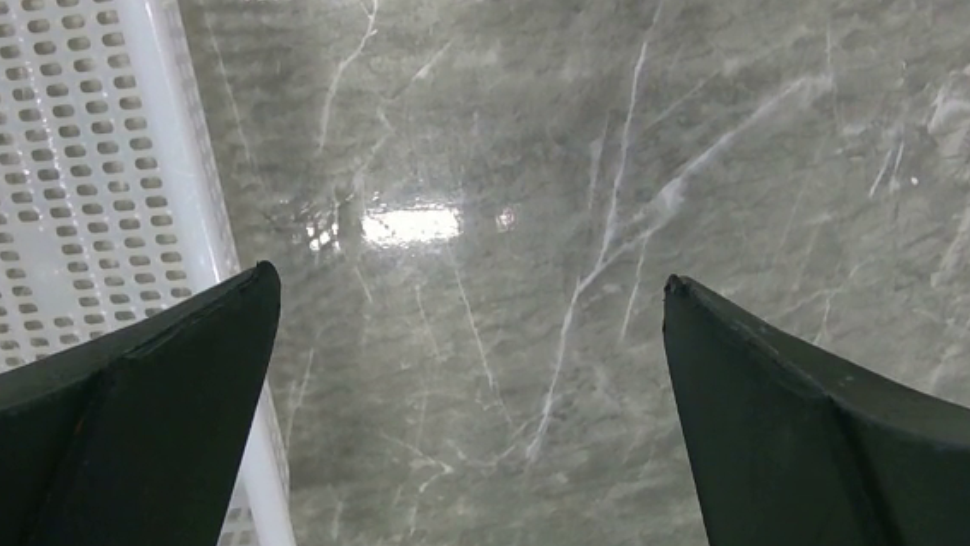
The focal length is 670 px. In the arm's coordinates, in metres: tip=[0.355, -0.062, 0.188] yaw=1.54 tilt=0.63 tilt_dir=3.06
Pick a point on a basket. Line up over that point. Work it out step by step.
Basket: at (89, 219)
Going straight down, the gripper lands at: (472, 149)
Error right in the image ~ -0.185 m
Error up in the image ~ -0.034 m
Image right, in the arm's axes = (cos(yaw), sin(yaw)) = (cos(1.54), sin(1.54)) = (0.031, 1.000)
Image up, in the arm's axes = (-sin(yaw), cos(yaw)) = (-1.000, 0.031)
Move = error right * image right + error up * image up = -0.185 * (0.031, 1.000) + (-0.034) * (-1.000, 0.031) = (0.028, -0.186) m
New position = tip + move = (0.355, -0.062) + (0.028, -0.186) = (0.383, -0.248) m
Length of the move = sqrt(0.028**2 + (-0.186)**2) = 0.188 m
Lined up before moving (within 0.02 m)? 0.188 >= 0.02, so no
